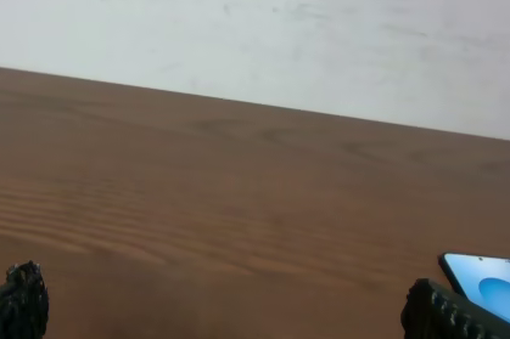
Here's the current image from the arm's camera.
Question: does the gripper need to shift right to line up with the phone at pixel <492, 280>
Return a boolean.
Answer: true

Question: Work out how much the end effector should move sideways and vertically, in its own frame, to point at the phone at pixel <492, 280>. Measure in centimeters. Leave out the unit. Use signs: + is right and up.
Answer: 23.0, -16.7

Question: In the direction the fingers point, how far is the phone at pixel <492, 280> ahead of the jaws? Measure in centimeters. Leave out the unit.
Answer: 18.9

